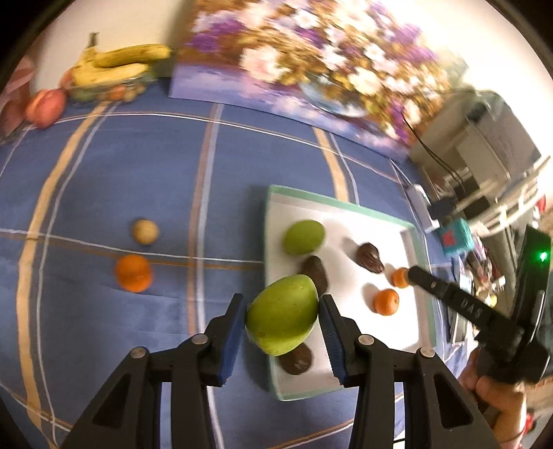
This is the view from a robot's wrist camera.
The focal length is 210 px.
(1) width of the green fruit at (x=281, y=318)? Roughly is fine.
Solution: 5 cm.
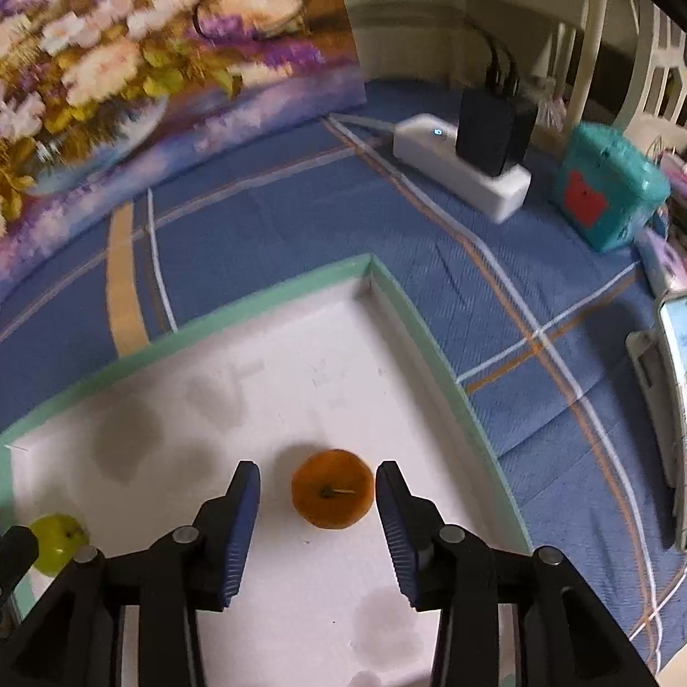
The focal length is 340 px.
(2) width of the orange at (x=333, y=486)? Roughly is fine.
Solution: 3 cm.
